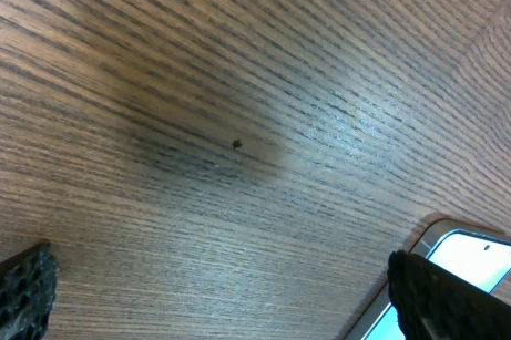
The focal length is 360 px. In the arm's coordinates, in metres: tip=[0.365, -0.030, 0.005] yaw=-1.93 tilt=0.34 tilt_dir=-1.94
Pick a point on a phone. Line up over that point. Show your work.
Phone: at (477, 253)
Where the gripper would land: (206, 225)
Error right in the image ≈ 0.126 m
Error up in the image ≈ -0.045 m
Image right, in the arm's axes = (cos(yaw), sin(yaw)) = (cos(-1.93), sin(-1.93)) = (-0.352, -0.936)
Image up, in the arm's axes = (-sin(yaw), cos(yaw)) = (0.936, -0.352)
Move = error right · image right + error up · image up = 0.126 · (-0.352, -0.936) + (-0.045) · (0.936, -0.352) = (-0.086, -0.102) m
New position = tip + move = (0.365, -0.030) + (-0.086, -0.102) = (0.279, -0.132) m
Length of the move = √((-0.086)² + (-0.102)²) = 0.133 m
Lined up to begin with (within 0.02 m)? 0.133 ≥ 0.02, so no
